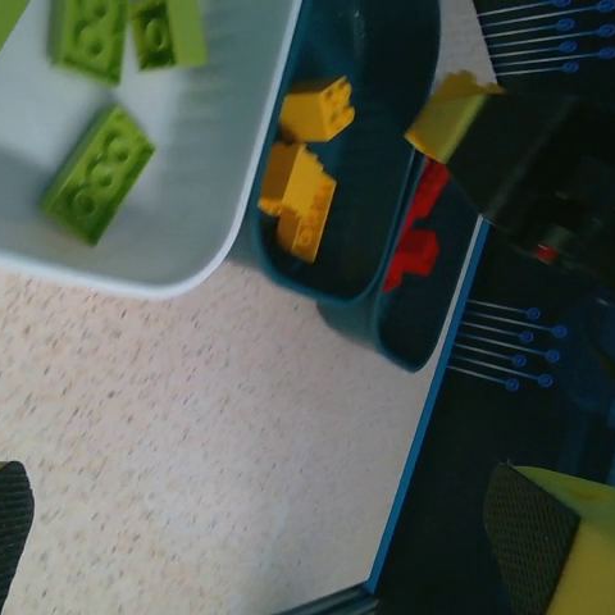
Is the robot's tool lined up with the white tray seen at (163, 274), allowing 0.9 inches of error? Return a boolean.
false
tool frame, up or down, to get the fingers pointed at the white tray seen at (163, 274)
down
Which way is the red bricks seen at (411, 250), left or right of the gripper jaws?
right
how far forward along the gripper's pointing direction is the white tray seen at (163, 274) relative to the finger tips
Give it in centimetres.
15.0 centimetres
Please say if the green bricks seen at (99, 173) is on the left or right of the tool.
left
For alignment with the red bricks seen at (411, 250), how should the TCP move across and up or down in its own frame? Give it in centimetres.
right 15.0 centimetres; down 10.0 centimetres
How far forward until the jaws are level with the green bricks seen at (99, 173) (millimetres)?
179 millimetres
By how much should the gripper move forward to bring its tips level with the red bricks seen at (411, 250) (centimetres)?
39.7 centimetres
